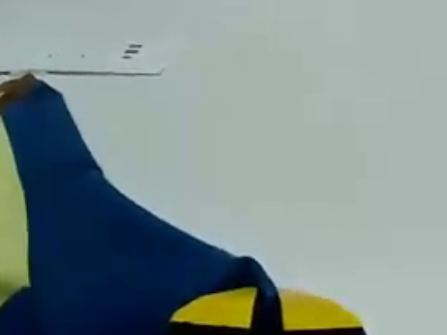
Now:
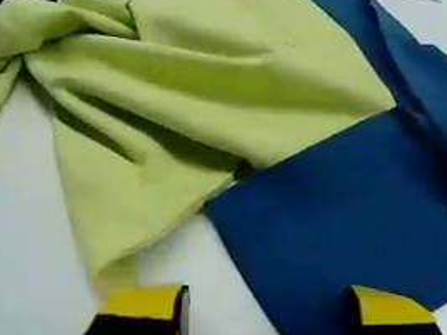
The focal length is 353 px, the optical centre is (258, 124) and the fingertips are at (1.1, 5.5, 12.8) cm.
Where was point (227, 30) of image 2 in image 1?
out of view
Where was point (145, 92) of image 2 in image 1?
out of view
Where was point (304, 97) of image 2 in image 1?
out of view
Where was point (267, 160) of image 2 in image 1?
out of view
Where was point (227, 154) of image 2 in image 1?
out of view
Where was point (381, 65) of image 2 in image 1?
[35, 220]
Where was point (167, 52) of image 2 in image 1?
out of view
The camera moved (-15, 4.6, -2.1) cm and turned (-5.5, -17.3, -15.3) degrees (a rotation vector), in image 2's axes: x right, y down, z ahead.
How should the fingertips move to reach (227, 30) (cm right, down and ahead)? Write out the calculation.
In image 1: out of view, so can't triangulate
Estimated depth ~ 20.5 cm
Right of the camera ~ -1.9 cm
Down from the camera ~ -5.6 cm
Offset = (right, down, depth) - fingertips = (-1.9, -5.6, 20.5) - (1.1, 5.5, 12.8) = (-3.0, -11.1, 7.7) cm
If I closed now, would that point be between the fingertips? no
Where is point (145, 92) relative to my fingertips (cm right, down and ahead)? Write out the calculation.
In image 1: out of view, so can't triangulate
Estimated depth ~ 19.0 cm
Right of the camera ~ -6.3 cm
Down from the camera ~ -1.8 cm
Offset = (right, down, depth) - fingertips = (-6.3, -1.8, 19.0) - (1.1, 5.5, 12.8) = (-7.4, -7.3, 6.2) cm
If I closed now, would that point be between the fingertips? no
